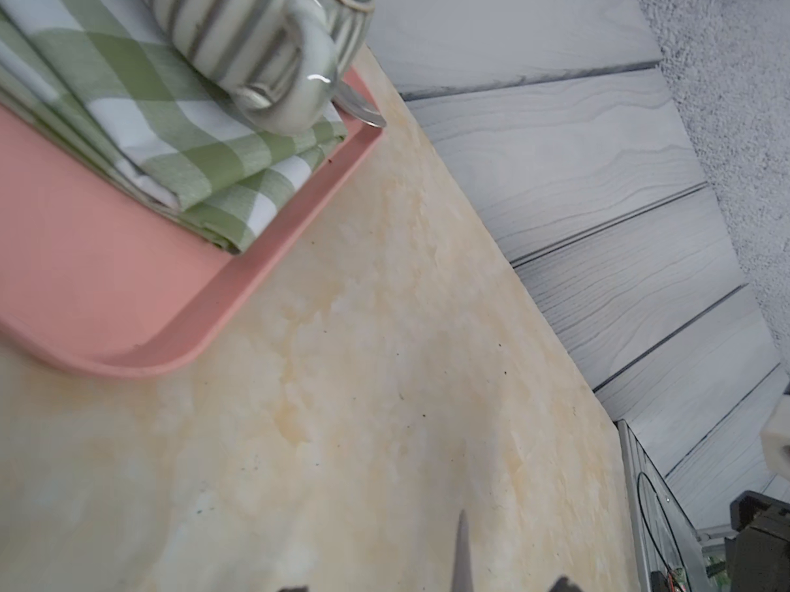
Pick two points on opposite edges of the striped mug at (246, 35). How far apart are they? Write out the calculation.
Physical size: about 8.0 cm
Edge pixels: (168, 35), (365, 35)
Apparent size = 365 - 168 = 197 px
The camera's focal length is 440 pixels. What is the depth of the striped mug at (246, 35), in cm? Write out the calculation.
Distance from the camera = focal length * physical size / apparent size = 440 * 8.0 / 197 = 17.9 cm
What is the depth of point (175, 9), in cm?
17.3
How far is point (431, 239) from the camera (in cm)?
36.8
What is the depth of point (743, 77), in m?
0.408
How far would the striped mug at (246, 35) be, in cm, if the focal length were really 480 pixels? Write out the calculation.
Distance from the camera = focal length * physical size / apparent size = 480 * 8.0 / 197 = 19.5 cm
